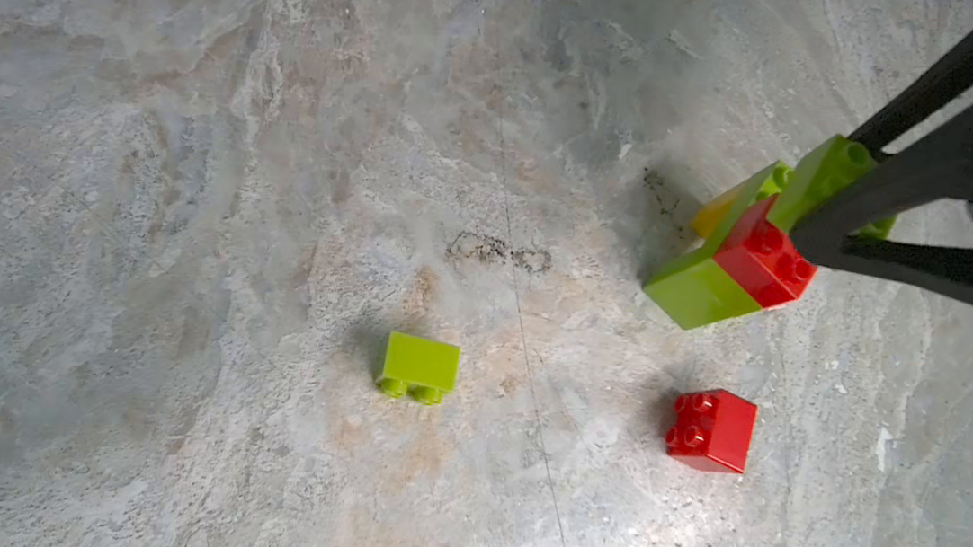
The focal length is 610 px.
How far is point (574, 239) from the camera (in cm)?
32.0
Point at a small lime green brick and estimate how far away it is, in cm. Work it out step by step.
Location: (421, 367)
Opposite edges: (384, 361), (456, 379)
Size in pixels = sqrt((456 - 384)^2 + (379 - 361)^2) = 74 px
Physical size ≈ 3.2 cm
Depth = focal length * physical size / size in pixels = 610 * 3.2 / 74 = 26.4 cm
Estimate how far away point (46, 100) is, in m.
0.285
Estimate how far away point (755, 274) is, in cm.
25.7
